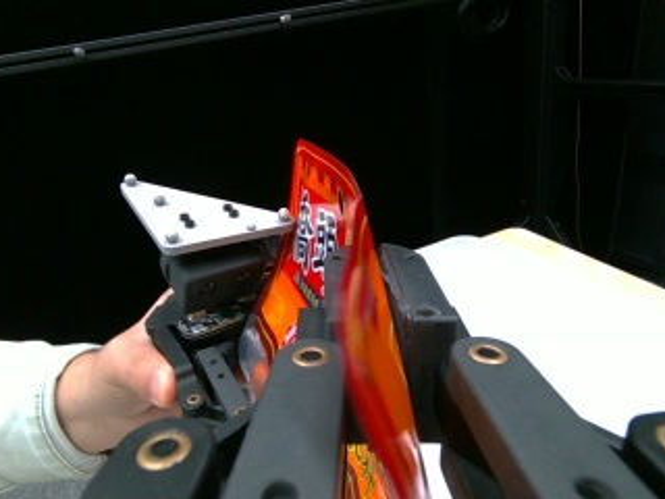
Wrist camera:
The offset in depth of the spot at pixel (42,285) relative to the spot at pixel (557,281) is fifty-four centimetres.
Measured from the camera, the spot at pixel (127,312) is one hundred nineteen centimetres away.
The range from the camera to the spot at pixel (233,138) is one hundred fifteen centimetres.
The direct distance between the spot at pixel (267,171) and the spot at pixel (557,281) works out to eighty-four centimetres.
Between the spot at pixel (528,171) and the spot at pixel (127,312), the distance is one hundred thirty-two centimetres.
The camera is separated from the spot at pixel (267,171) by one hundred twenty-two centimetres.
Looking through the camera, the spot at pixel (528,171) is about one hundred fifty-two centimetres away.
